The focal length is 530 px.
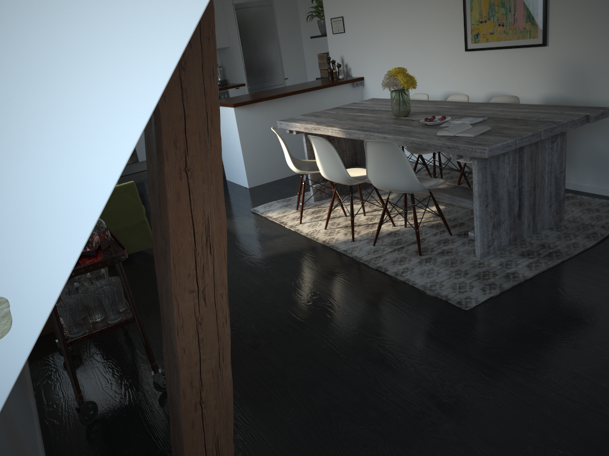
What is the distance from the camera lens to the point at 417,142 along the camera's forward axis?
3254 mm

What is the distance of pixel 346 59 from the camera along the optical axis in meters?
6.32

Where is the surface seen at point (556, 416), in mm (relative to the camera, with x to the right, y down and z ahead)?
(953, 714, 1996)

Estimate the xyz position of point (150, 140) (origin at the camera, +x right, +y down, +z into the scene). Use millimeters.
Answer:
(-383, -218, 1310)

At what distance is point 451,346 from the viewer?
8.23ft

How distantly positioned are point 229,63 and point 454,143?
19.4 ft

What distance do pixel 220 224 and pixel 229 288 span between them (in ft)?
7.11

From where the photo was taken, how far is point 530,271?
307 centimetres

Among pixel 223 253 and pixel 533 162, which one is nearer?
pixel 223 253

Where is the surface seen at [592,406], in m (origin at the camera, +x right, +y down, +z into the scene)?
(1.10, 0.68, 2.02)

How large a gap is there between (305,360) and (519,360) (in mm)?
977

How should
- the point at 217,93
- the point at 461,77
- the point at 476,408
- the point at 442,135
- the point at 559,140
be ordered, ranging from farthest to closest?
the point at 461,77
the point at 559,140
the point at 442,135
the point at 476,408
the point at 217,93

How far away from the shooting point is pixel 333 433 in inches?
81.8

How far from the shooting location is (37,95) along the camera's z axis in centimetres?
60

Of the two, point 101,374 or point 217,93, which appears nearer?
point 217,93

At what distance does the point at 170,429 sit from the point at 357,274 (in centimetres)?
198

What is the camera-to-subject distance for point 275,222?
179 inches

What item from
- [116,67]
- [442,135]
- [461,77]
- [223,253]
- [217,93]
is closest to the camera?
[116,67]

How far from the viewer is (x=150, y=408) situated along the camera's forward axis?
2.40 metres

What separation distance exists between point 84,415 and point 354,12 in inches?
201

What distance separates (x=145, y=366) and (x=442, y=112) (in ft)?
8.99

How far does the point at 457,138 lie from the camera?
3095mm

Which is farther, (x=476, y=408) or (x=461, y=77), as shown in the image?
(x=461, y=77)
